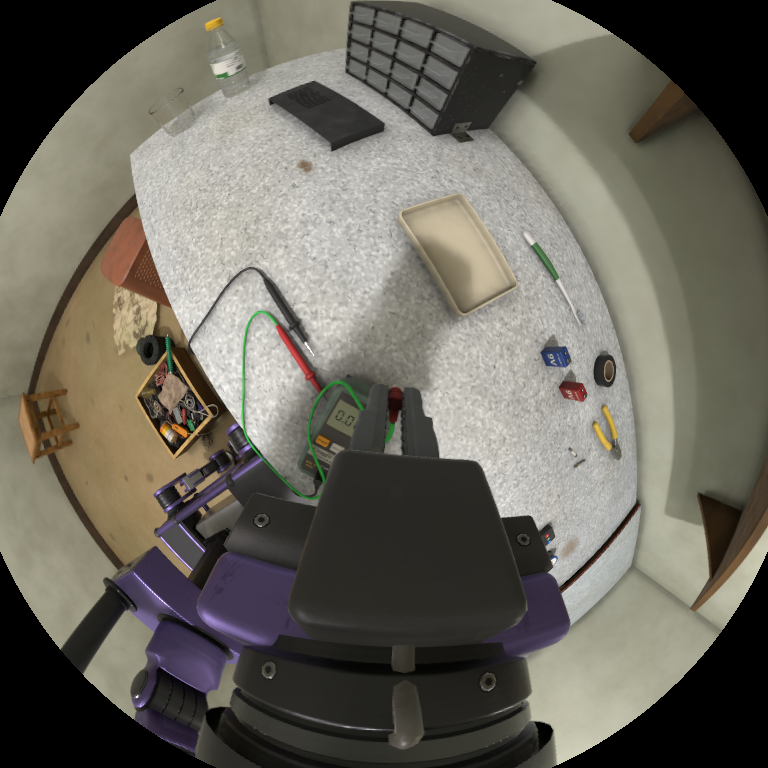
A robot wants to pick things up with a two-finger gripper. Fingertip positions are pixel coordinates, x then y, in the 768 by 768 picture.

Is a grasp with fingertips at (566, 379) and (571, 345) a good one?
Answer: No

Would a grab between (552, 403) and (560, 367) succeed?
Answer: No

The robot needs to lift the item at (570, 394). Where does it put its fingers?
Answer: [[563, 378], [574, 404]]

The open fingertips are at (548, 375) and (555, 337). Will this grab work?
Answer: Yes

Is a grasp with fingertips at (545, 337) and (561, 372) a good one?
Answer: Yes

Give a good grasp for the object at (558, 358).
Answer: [[546, 340], [558, 371]]

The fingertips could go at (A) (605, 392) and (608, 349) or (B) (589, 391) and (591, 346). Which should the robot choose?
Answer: A

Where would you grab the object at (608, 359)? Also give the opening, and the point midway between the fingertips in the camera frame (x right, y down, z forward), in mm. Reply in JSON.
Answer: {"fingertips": [[600, 391], [603, 348]], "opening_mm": 81, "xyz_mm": [416, -26, 354]}

